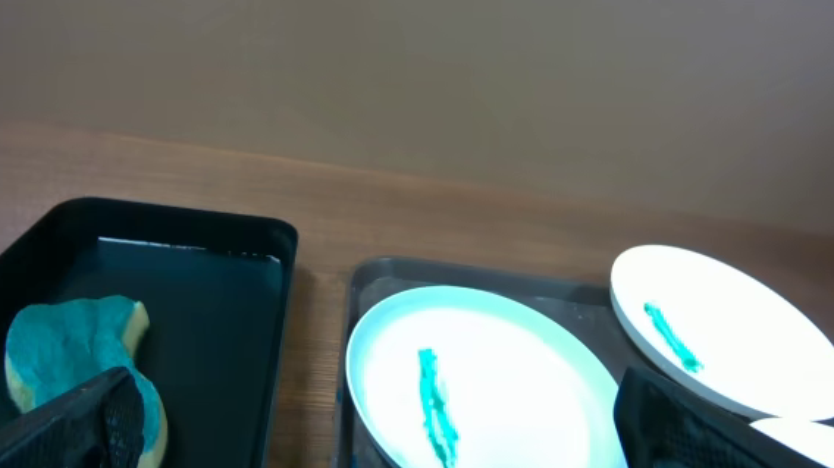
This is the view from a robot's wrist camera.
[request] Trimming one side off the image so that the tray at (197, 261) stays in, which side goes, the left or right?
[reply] right
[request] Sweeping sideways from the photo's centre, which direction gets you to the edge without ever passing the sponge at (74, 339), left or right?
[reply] right
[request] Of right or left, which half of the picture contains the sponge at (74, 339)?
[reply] left
